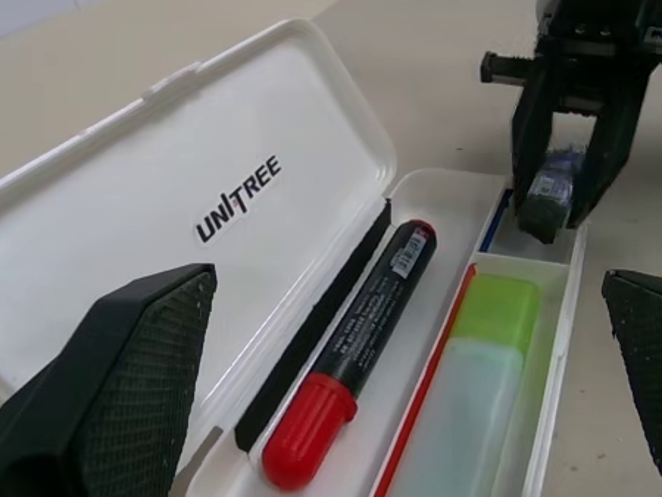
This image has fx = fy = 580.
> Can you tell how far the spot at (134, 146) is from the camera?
about 7.2 inches
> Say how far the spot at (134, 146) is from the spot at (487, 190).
about 6.7 inches
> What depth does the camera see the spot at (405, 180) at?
about 11.8 inches
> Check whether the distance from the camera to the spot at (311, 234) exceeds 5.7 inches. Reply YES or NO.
YES
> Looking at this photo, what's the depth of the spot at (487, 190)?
about 11.2 inches
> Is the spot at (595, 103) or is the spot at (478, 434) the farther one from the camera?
the spot at (595, 103)
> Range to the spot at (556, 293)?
about 8.8 inches
